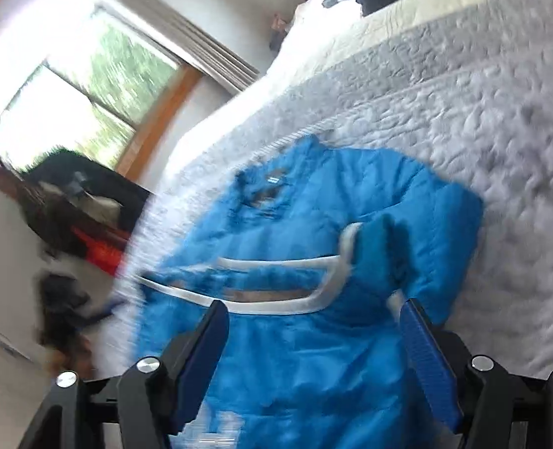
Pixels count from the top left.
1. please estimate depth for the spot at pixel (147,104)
200 cm.
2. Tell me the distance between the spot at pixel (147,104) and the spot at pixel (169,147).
40 cm.
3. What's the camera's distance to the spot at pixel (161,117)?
199 cm.
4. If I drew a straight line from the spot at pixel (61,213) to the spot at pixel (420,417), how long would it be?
158 cm.
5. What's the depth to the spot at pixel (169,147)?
202 cm.
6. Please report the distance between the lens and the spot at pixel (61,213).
122 cm.
